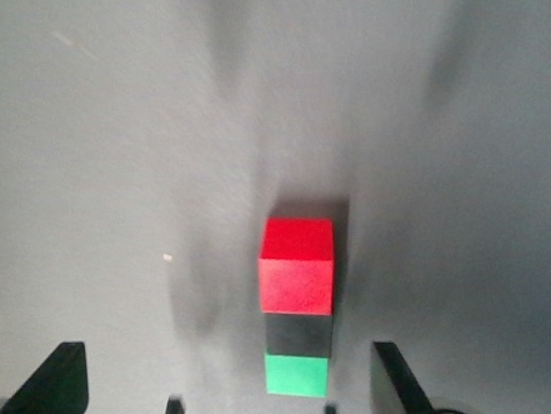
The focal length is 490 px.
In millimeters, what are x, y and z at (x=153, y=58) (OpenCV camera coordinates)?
(-53, -64, 204)

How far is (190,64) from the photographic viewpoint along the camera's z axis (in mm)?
204

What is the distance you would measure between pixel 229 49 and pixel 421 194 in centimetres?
11.3

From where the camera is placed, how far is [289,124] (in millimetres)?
218

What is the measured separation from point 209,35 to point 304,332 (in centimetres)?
16.4

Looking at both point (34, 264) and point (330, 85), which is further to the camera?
point (34, 264)

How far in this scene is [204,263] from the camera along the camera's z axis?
0.885 ft

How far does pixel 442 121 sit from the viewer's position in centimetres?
21.3

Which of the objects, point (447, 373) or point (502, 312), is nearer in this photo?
point (502, 312)

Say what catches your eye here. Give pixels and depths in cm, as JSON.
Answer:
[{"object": "red cube", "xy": [297, 264], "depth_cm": 21.0}]

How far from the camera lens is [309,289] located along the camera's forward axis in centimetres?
21.6

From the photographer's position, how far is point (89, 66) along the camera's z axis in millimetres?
208

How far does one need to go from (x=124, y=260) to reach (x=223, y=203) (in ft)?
0.241

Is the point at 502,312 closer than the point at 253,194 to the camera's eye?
No

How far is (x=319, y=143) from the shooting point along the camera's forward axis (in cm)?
22.3

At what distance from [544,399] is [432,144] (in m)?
0.203

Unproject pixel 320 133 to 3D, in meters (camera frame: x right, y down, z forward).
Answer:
(0.020, -0.034, 0.220)

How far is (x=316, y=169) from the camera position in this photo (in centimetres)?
23.1
